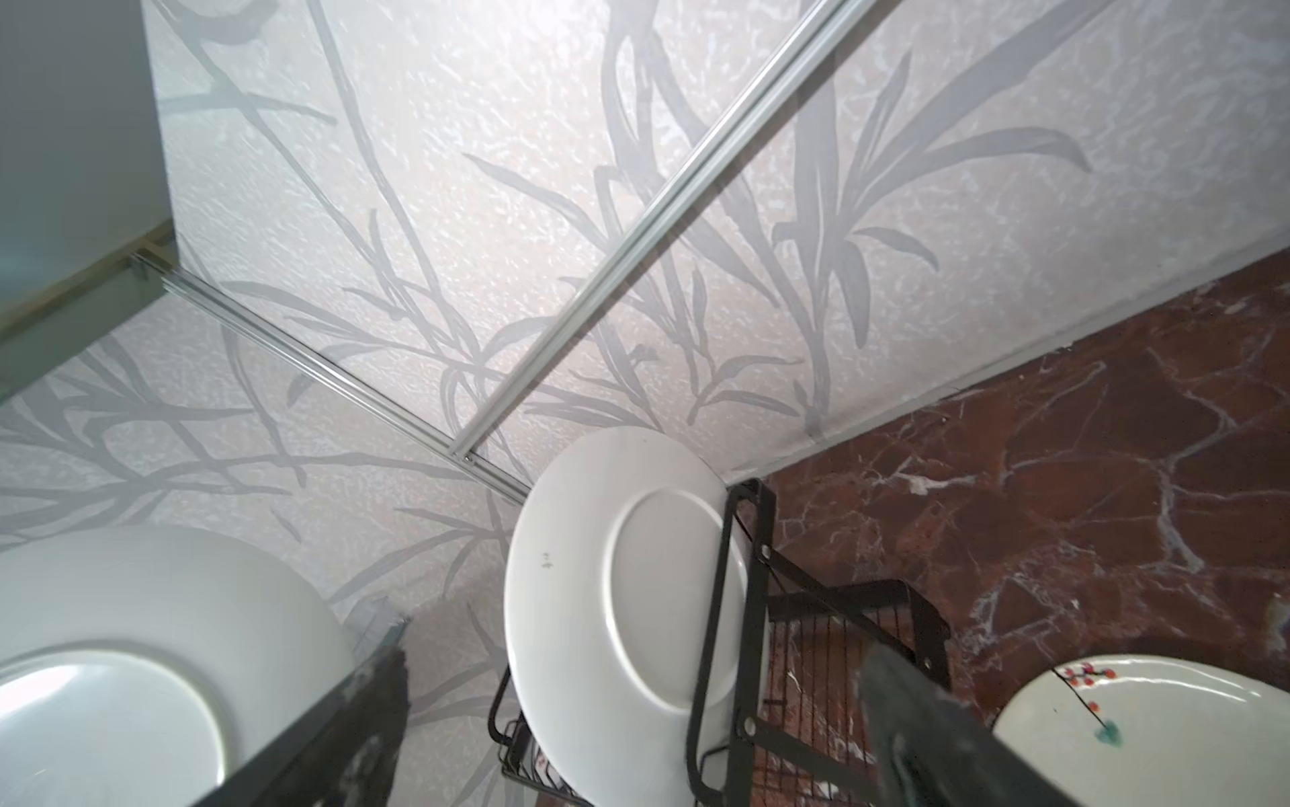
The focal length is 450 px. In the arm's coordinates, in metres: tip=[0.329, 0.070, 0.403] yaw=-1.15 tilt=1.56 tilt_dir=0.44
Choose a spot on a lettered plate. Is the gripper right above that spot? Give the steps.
Lettered plate: at (615, 615)
Going straight down, the gripper lands: below the image
Offset right in the image ≈ -0.085 m
Offset up in the image ≈ 0.094 m
Image right, in the arm's axes = (cos(yaw), sin(yaw)) = (cos(-1.15), sin(-1.15)) = (0.408, -0.913)
Image up, in the arm's axes = (-sin(yaw), cos(yaw)) = (0.913, 0.408)
Move = offset right * image right + offset up * image up = -0.085 * (0.408, -0.913) + 0.094 * (0.913, 0.408) = (0.051, 0.116) m
New position = tip + move = (0.329, 0.070) + (0.051, 0.116) = (0.380, 0.186) m
Distance to move = sqrt(0.051^2 + 0.116^2) = 0.127 m
Lined up (within 0.02 m)? 0.127 >= 0.02, so no
